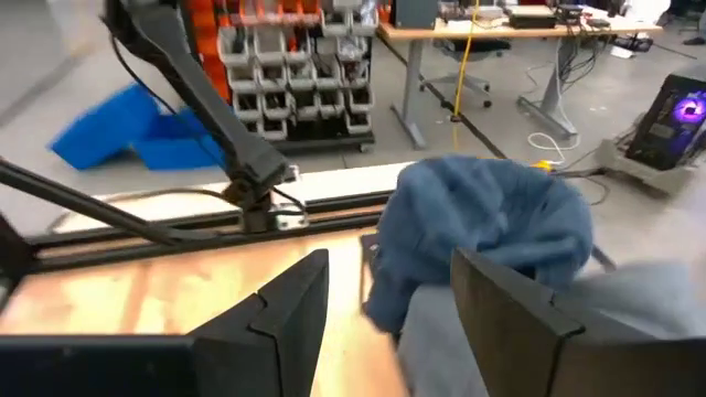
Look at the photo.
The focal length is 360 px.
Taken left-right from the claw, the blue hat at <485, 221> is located 9.2 cm right.
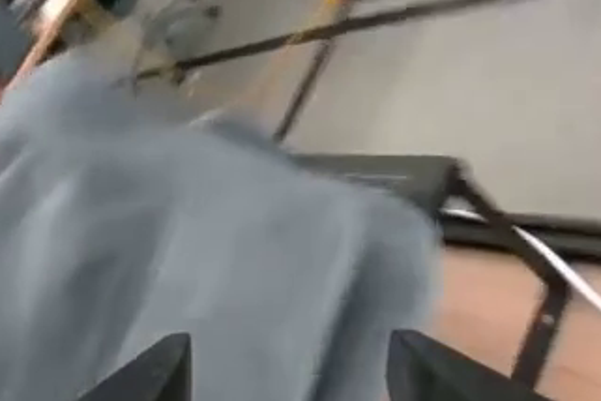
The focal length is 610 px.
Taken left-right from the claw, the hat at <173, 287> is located 3.2 cm left.
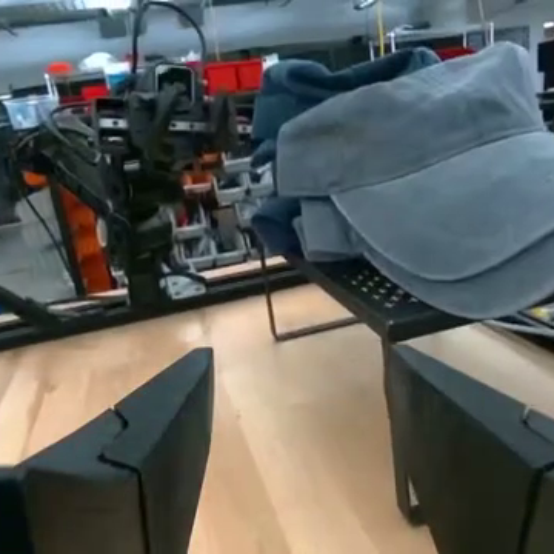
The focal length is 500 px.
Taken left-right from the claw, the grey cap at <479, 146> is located 12.2 cm right.
